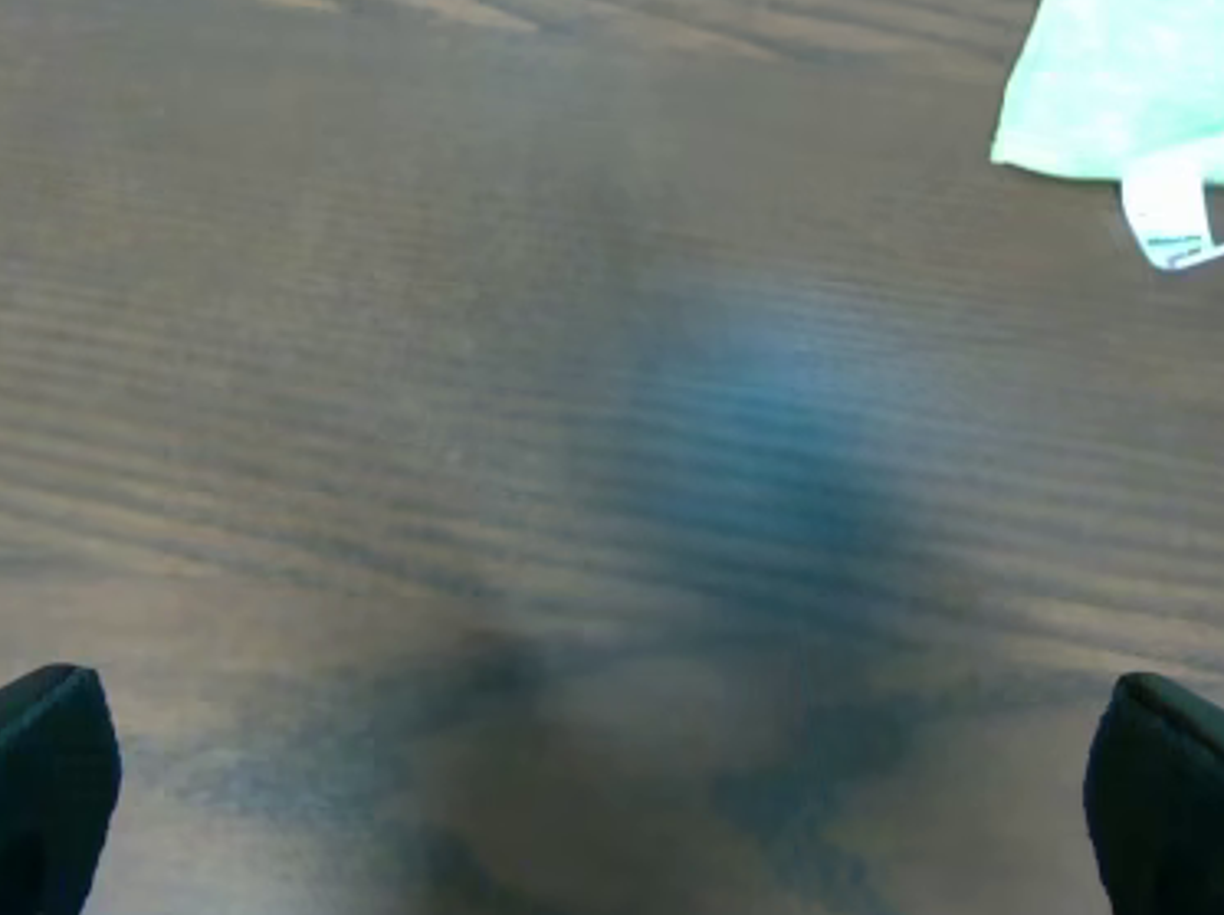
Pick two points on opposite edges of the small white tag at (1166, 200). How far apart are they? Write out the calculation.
Physical size ≈ 3.4 cm
Edges: (1143, 162), (1202, 260)
Size in pixels = √((1202 - 1143)² + (260 - 162)²) = 114 px
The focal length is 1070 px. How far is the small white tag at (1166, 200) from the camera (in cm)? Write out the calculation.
Distance from the camera = focal length · physical size / size in pixels = 1070 · 3.4 / 114 = 31.9 cm
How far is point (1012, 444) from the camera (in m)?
0.260
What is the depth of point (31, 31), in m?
0.315
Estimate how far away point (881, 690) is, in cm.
22.7
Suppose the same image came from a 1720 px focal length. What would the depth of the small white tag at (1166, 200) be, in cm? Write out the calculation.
Distance from the camera = focal length · physical size / size in pixels = 1720 · 3.4 / 114 = 51.3 cm
